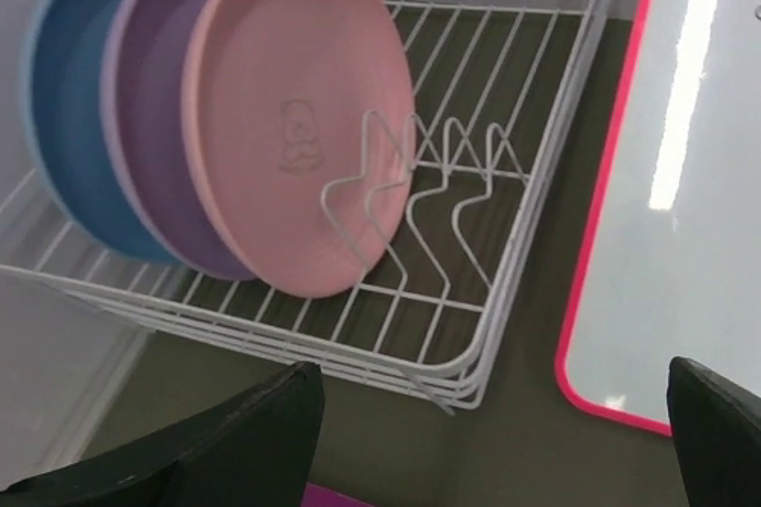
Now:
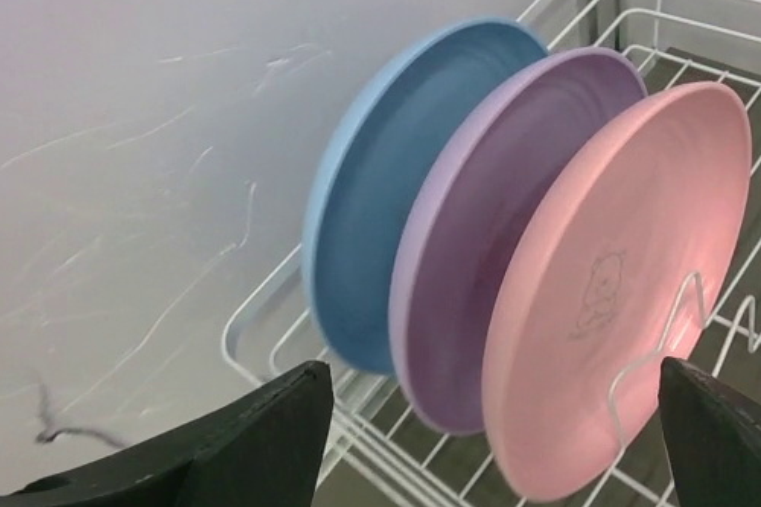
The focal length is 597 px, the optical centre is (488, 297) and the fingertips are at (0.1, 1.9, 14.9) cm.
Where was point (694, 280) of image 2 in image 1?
[374, 117]
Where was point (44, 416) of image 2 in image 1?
out of view
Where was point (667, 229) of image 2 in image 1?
[342, 80]
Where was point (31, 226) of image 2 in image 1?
out of view
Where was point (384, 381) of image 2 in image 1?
[171, 265]
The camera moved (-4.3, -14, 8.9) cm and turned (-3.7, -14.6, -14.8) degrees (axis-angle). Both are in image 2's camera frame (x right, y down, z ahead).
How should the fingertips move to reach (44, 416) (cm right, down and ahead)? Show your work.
In image 1: out of view, so can't triangulate
Depth ≈ 28.9 cm
Right of the camera ≈ -21.8 cm
Down from the camera ≈ 5.8 cm
Offset = (right, down, depth) - fingertips = (-21.8, 5.8, 28.9) - (0.1, 1.9, 14.9) = (-21.9, 3.9, 14.0) cm
Between the fingers? no
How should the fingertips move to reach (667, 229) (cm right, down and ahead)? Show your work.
In image 1: (342, 80)
Lens distortion: small
With the camera's turn undone = (342, 80) rotated by (3.7, 14.6, 14.8) degrees = (559, 29)
Shift in y = 29 - 229 = -200 px
Pixels from centre = 29 - 297 = -268 px
Depth = (focal length · move down - pixels from centre · move ahead) / shift = (597 · (-14) - (-268) · 8.9) / (-200) = (-8358 - (-2385.2)) / (-200) = -5972.8 / (-200) = 29.9 cm
Right of the camera = (x - centre x) · depth / focal length = (667 - 488) · 29.9 / 597 = 9.0 cm
Down from the camera = (y - centre y) · depth / focal length = (229 - 297) · 29.9 / 597 = -3.4 cm
Offset = (right, down, depth) - fingertips = (9.0, -3.4, 29.9) - (0.1, 1.9, 14.9) = (8.9, -5.3, 15.0) cm
Between the fingers? no
